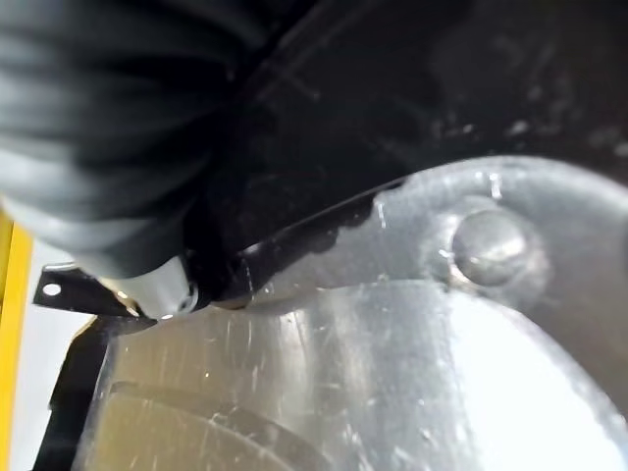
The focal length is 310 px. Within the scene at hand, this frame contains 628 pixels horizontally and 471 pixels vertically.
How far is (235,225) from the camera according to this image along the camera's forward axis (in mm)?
95

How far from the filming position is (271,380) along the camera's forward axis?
0.306 feet

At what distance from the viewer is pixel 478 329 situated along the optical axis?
0.066 metres

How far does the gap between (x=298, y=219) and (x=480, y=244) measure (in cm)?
4.6

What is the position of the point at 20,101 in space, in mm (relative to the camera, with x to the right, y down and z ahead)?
(-41, -22, 45)

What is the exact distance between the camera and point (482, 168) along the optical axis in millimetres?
67

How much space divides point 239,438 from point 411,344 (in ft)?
0.193

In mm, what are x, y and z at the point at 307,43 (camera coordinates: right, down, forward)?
(2, -43, 65)

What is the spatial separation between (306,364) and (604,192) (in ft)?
0.244

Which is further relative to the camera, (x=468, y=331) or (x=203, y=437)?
(x=203, y=437)

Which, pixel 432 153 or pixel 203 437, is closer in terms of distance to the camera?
pixel 432 153

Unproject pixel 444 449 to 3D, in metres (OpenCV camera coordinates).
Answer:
(0.031, 0.043, 0.066)

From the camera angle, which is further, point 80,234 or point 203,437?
point 203,437

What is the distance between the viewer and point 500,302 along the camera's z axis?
64 mm

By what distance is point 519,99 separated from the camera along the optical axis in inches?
2.36

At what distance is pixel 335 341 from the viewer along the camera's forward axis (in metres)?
0.082

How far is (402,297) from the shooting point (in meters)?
0.073

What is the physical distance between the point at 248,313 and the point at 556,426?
0.083 m

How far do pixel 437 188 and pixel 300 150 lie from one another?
3.4 cm

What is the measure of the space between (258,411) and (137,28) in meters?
0.095

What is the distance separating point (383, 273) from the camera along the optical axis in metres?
0.077
